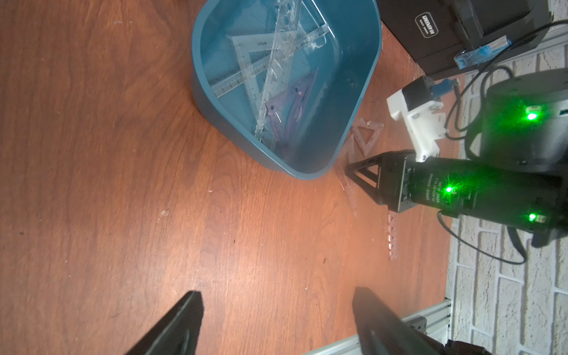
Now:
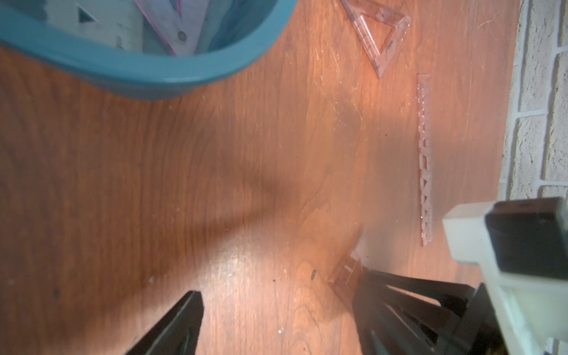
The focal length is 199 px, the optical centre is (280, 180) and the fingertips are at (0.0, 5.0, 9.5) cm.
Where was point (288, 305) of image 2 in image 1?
[311, 274]
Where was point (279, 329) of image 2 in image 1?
[305, 287]
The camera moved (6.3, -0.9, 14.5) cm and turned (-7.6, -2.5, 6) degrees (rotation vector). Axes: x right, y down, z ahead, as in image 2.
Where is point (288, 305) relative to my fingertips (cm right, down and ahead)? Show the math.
Same point in image 1: (311, 274)
Lens distortion: small
Without the rotation = (311, 274) rotated by (7.6, 2.5, -6) degrees = (326, 240)
Parallax in y = 240 - 305 = -65 px
Pixels from centre = 240 - 180 = 60 px
Depth = (focal length * move down - pixels from centre * move ahead) / parallax = (199 * (-0.9) - 60 * 14.5) / (-65) = (-179.1 - 870) / (-65) = -1049.1 / (-65) = 16.1 cm
Right of the camera ~ 0.7 cm
Down from the camera ~ 9.4 cm
Offset = (right, down, depth) - fingertips = (0.7, 9.4, 16.1) - (0.0, 5.0, 9.5) = (0.7, 4.4, 6.6) cm
Between the fingers? no
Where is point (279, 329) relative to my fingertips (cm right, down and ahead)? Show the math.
Same point in image 1: (305, 287)
Lens distortion: small
Without the rotation = (305, 287) rotated by (7.6, 2.5, -6) degrees = (321, 252)
Parallax in y = 252 - 329 = -77 px
Pixels from centre = 252 - 180 = 72 px
Depth = (focal length * move down - pixels from centre * move ahead) / parallax = (199 * (-0.9) - 72 * 14.5) / (-77) = (-179.1 - 1044) / (-77) = -1223.1 / (-77) = 15.9 cm
Right of the camera ~ -0.1 cm
Down from the camera ~ 11.2 cm
Offset = (right, down, depth) - fingertips = (-0.1, 11.2, 15.9) - (0.0, 5.0, 9.5) = (-0.1, 6.2, 6.4) cm
Between the fingers? no
